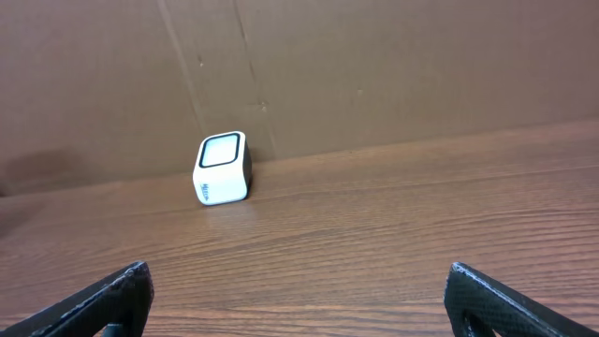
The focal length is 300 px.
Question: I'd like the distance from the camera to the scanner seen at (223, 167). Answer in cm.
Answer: 51.8 centimeters

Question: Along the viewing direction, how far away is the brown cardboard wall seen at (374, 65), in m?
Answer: 0.553 meters

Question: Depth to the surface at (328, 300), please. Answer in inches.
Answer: 12.0 inches

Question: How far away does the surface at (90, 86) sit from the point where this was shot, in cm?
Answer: 65.2 centimeters

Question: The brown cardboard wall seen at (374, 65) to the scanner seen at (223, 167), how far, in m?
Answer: 0.327 meters

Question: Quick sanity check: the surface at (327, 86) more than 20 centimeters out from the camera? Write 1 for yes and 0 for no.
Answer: 1

